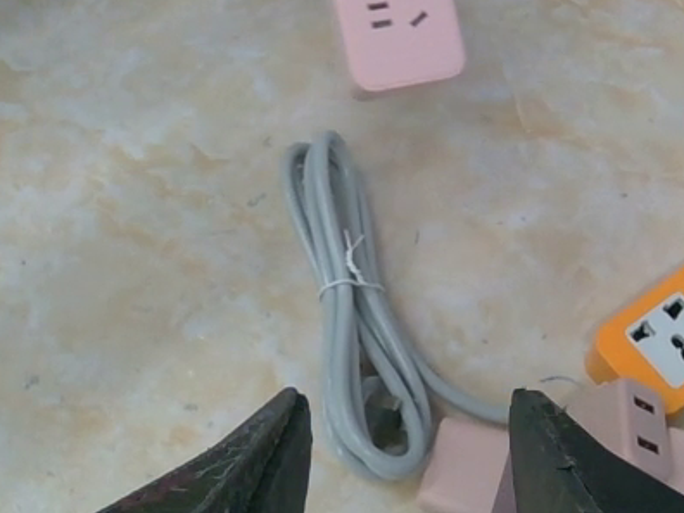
1. Is pixel (76,94) located more distant from the camera compared to pixel (643,311)? (Y/N)
Y
2. Does pixel (498,237) fall at a range of less than 30 cm from the camera? (Y/N)
N
3. What depth does the camera see pixel (529,64) at?
About 43 cm from the camera.
4. Need to know if pixel (482,408) is further from the camera than pixel (85,296). (Y/N)
N
5. From where this photo was taken, how far away is pixel (75,470)?
Estimated at 36 cm.
